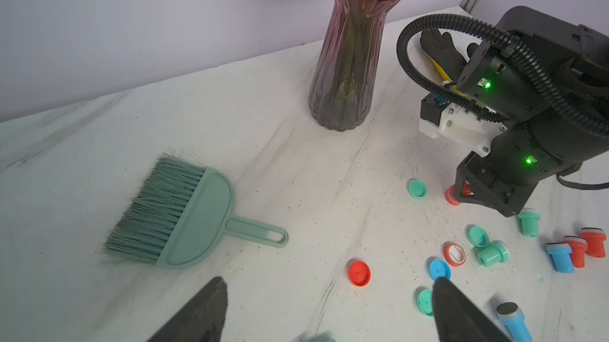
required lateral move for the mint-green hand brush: left
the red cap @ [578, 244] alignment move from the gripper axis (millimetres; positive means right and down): (339, 175)
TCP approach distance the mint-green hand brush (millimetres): 167
